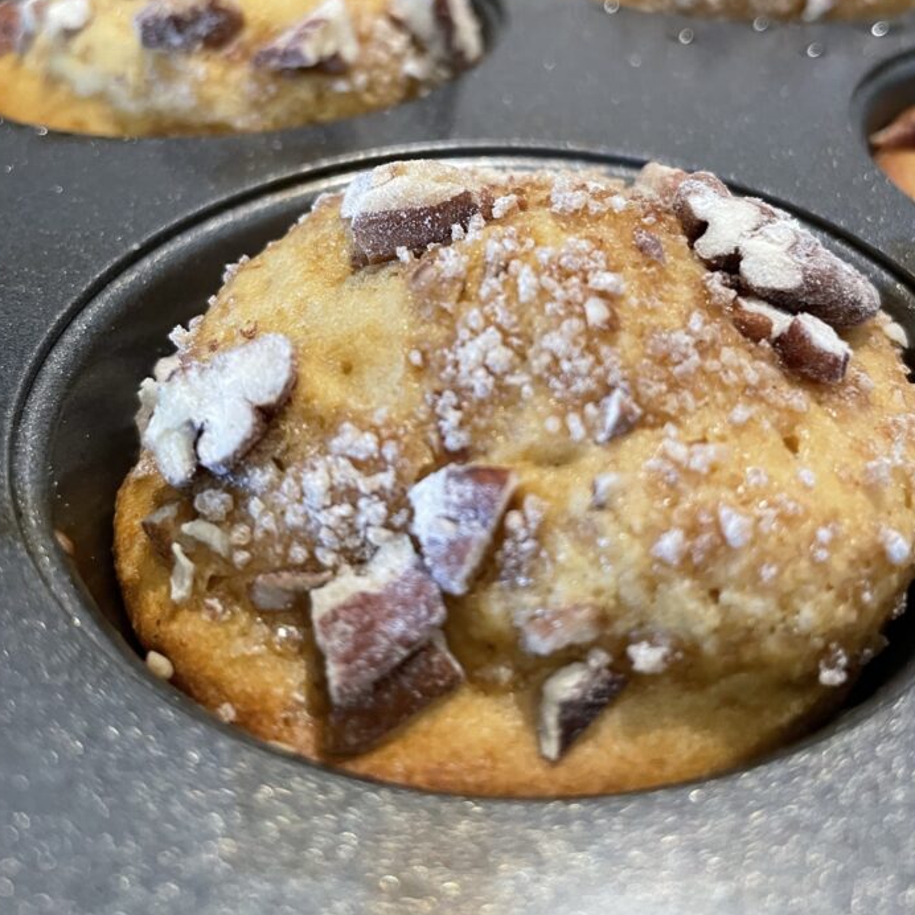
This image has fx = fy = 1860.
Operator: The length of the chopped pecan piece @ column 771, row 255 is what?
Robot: 1.9 cm
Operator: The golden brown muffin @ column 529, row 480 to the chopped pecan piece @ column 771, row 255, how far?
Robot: 2.9 cm
